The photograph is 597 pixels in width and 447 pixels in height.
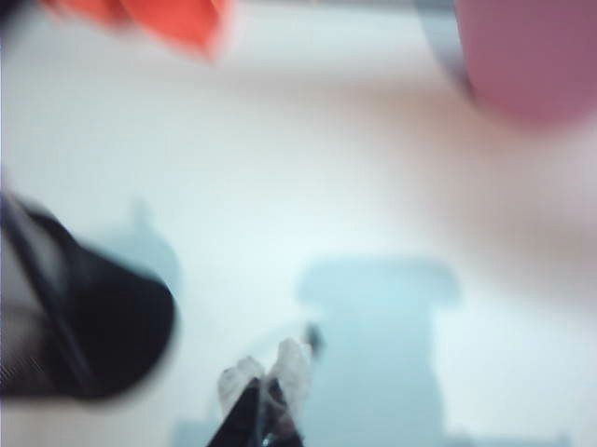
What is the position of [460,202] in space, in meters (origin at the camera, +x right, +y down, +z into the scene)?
(0.091, -0.011, 0.248)

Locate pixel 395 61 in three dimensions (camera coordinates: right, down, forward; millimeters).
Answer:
(65, -115, 305)

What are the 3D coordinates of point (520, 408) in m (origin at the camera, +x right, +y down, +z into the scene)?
(0.101, 0.087, 0.199)

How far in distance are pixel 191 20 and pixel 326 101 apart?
0.158 metres

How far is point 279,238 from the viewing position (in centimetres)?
26.0

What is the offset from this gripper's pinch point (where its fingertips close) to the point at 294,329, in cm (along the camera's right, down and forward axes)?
(0.4, 2.2, 13.9)

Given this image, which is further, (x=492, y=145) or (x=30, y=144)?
(x=30, y=144)

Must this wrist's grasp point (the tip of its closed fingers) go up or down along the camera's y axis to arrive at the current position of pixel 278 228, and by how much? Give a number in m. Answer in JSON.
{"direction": "up", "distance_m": 0.033}

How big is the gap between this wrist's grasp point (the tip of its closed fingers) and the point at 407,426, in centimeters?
13.7

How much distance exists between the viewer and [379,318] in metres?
0.228

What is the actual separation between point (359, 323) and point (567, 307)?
0.103 m

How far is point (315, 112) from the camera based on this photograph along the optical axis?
298 mm

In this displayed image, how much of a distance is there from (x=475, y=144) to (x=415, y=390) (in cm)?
15.0

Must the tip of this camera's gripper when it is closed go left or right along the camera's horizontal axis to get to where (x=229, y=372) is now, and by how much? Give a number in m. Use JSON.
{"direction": "left", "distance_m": 0.032}

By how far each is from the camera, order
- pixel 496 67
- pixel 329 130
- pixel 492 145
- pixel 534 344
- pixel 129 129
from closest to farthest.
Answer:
1. pixel 534 344
2. pixel 496 67
3. pixel 492 145
4. pixel 329 130
5. pixel 129 129

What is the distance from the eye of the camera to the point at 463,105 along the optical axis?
0.277 m

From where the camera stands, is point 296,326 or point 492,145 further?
point 492,145

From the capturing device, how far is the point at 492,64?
0.230 metres

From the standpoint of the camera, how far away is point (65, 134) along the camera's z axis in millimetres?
339

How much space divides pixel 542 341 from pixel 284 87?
232 mm

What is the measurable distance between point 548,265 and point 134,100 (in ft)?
1.027

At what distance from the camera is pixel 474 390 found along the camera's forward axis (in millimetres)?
205

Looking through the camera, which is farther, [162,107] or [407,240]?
[162,107]

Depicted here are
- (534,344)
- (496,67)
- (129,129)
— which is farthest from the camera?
(129,129)

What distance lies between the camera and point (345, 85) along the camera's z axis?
0.304m

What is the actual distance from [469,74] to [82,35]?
347 mm

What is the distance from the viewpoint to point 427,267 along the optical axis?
0.235m
